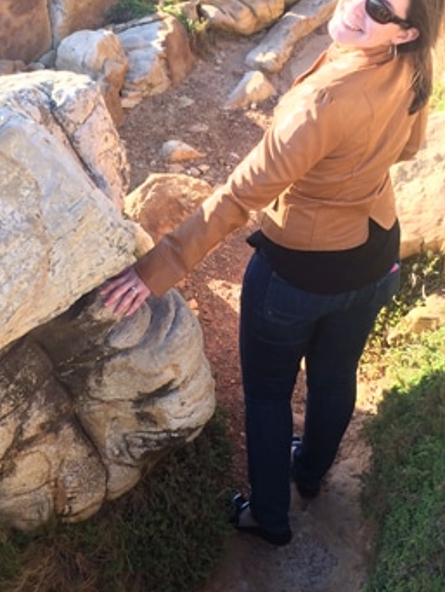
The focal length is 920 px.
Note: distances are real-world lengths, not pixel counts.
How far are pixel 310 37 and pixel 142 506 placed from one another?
621 cm

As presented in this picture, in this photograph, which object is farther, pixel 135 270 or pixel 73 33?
pixel 73 33

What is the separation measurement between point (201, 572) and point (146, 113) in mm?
4728

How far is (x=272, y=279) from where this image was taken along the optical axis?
4100 millimetres

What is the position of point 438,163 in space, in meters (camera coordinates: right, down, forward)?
(1.49, -0.91, 6.34)

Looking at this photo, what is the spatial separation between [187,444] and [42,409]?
991 millimetres

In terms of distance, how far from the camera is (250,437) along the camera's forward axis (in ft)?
15.9

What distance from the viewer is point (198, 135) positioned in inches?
335

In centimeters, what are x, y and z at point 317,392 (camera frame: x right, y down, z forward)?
(49, 49, 474)

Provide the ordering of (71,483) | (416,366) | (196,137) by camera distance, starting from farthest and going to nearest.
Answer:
(196,137) > (416,366) > (71,483)

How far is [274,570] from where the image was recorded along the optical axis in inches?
212

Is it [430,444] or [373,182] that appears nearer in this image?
[373,182]

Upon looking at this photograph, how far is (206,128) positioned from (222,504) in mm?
4293

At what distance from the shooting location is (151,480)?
16.5 feet

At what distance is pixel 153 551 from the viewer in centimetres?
504

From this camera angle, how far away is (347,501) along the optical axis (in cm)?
546

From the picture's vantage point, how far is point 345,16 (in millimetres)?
3410

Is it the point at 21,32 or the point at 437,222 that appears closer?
the point at 437,222

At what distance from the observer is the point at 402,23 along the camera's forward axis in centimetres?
334

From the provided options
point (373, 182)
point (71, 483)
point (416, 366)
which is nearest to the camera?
point (373, 182)

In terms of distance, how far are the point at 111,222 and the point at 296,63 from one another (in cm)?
609

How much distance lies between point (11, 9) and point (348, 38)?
574 cm

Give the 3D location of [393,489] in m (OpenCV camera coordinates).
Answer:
(0.92, 1.04, 4.97)
